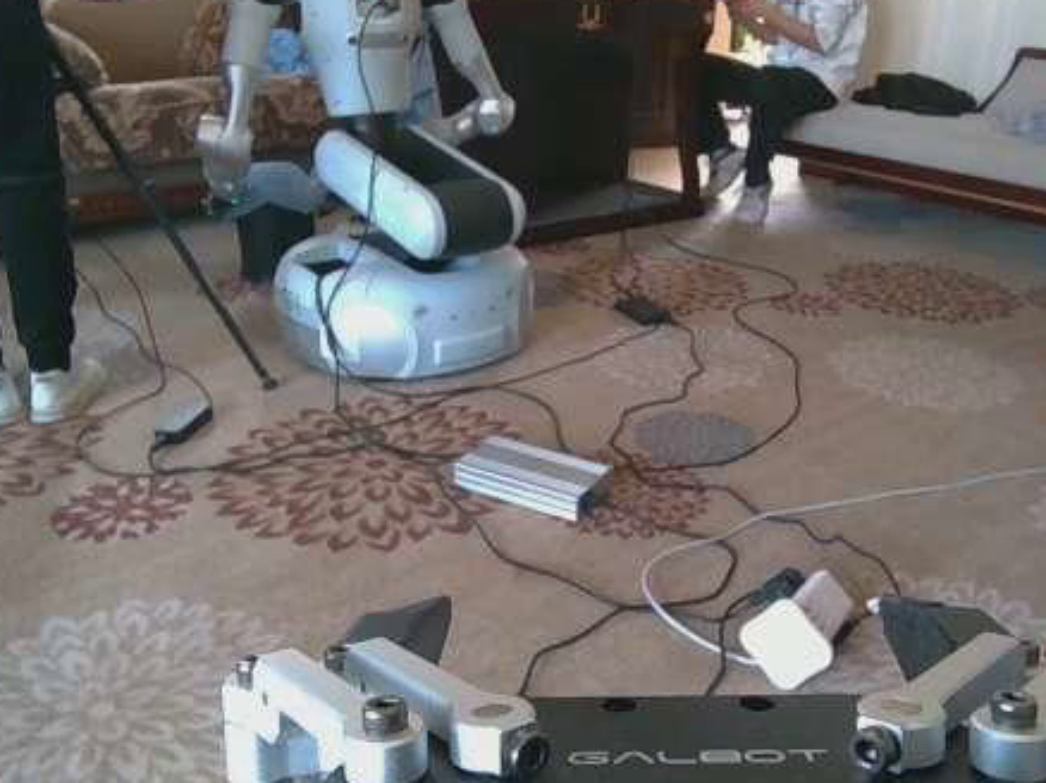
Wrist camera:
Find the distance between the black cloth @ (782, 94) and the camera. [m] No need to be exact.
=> 3.45 m
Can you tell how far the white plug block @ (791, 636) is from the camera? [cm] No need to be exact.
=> 121 cm
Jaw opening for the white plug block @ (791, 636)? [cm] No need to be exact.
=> 10 cm
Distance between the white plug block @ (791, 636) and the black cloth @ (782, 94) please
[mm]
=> 2681 mm
